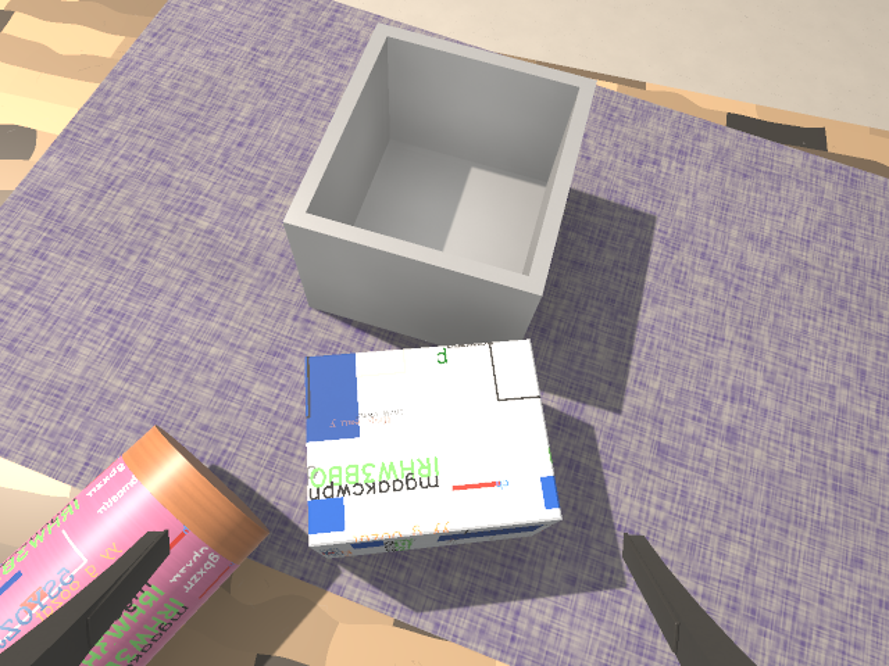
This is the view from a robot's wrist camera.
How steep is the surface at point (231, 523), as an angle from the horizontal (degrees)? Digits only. 50
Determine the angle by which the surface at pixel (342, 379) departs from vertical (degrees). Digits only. 90
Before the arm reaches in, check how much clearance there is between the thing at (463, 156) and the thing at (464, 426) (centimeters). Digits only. 1.1
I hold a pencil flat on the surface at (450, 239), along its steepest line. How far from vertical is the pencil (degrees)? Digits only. 90
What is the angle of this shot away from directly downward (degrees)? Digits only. 24
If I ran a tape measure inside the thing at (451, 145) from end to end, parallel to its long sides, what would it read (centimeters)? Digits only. 9.9
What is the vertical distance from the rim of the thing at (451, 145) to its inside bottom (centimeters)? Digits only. 6.8
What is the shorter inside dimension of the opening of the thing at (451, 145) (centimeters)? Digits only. 8.9
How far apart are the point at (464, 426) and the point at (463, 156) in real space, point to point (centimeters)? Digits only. 17.0
